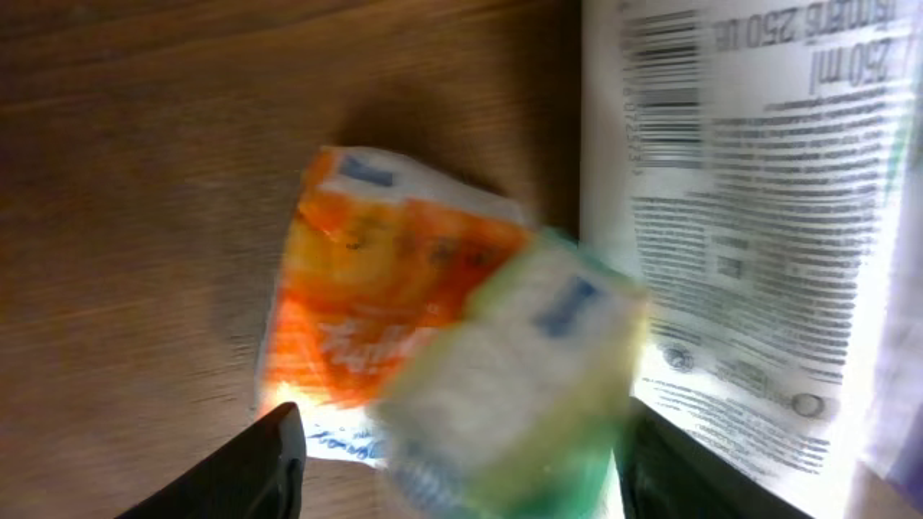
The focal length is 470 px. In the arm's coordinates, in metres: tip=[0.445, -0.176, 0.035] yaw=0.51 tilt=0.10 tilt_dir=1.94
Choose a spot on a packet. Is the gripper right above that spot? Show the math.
Packet: pixel (401, 235)
Spot straight below the gripper: (458, 426)
Offset right in the picture ≈ -0.011 m
Offset up in the picture ≈ 0.037 m
Picture right, in the arm's axes = (cos(yaw), sin(yaw)) = (cos(0.51), sin(0.51)) = (0.873, 0.488)
Picture up, in the arm's axes = (-sin(yaw), cos(yaw)) = (-0.488, 0.873)
Move = offset right · picture right + offset up · picture up = -0.011 · (0.873, 0.488) + 0.037 · (-0.488, 0.873) = (-0.028, 0.027) m
New position = tip + move = (0.445, -0.176) + (-0.028, 0.027) = (0.417, -0.149) m
Length of the move = √((-0.028)² + 0.027²) = 0.039 m
Lined up (within 0.02 m)? 0.039 ≥ 0.02, so no
